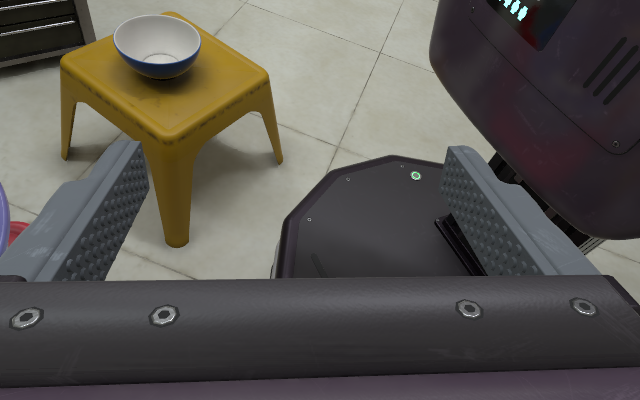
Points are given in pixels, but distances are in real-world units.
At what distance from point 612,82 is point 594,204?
0.08m

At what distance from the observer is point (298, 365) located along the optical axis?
63mm

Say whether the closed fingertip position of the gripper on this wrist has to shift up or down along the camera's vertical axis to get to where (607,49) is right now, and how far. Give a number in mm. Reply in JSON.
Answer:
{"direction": "up", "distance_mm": 76}

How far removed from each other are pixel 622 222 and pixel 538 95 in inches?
3.98

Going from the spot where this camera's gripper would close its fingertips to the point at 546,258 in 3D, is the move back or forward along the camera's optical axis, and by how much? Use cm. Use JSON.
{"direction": "back", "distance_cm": 5.6}

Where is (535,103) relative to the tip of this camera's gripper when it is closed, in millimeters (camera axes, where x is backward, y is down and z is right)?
(-143, -56, 160)

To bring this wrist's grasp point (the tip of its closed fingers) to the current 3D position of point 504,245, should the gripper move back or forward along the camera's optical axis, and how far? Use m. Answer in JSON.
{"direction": "back", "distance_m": 0.043}

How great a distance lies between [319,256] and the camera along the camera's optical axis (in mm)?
661

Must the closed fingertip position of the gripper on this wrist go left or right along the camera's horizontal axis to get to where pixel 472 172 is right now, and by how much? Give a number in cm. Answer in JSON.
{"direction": "right", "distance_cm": 5.9}

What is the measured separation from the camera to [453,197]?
0.16 m

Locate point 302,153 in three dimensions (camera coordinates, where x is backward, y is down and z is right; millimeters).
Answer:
(-1137, -122, -46)

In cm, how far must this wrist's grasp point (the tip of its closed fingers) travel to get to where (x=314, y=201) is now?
56.0

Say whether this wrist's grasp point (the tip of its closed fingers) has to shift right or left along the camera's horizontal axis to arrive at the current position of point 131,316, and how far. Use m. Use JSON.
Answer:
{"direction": "left", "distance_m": 0.022}

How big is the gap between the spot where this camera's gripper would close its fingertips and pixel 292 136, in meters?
1.02

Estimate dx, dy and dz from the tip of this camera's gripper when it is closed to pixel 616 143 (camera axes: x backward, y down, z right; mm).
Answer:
(-104, -22, 191)

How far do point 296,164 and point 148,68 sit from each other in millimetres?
454

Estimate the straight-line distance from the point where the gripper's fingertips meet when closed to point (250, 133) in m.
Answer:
1.01

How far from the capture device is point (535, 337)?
0.227 feet

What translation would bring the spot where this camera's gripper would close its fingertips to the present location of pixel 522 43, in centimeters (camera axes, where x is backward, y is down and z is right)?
(-13.8, -9.6, 14.9)

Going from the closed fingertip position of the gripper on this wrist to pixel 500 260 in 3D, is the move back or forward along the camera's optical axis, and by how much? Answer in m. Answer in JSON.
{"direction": "back", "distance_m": 0.040}
